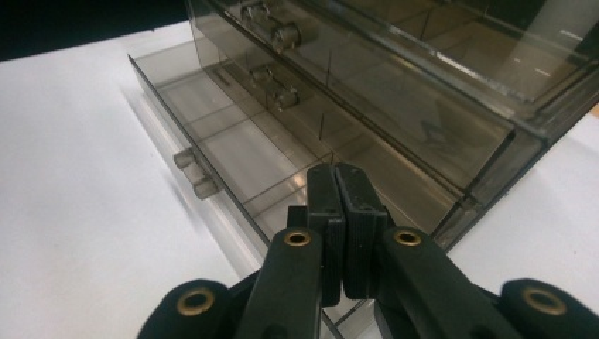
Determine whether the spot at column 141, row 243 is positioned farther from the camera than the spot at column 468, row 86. Yes
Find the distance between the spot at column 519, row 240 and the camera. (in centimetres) 17.5cm
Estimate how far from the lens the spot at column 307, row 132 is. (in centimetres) 17.6cm
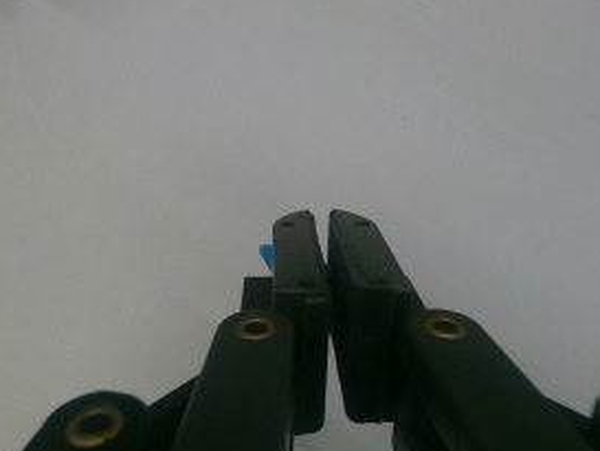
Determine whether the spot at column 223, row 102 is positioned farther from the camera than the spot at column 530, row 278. Yes
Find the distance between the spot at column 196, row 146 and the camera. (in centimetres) 18.6cm
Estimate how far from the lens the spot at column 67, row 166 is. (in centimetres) 18.1cm
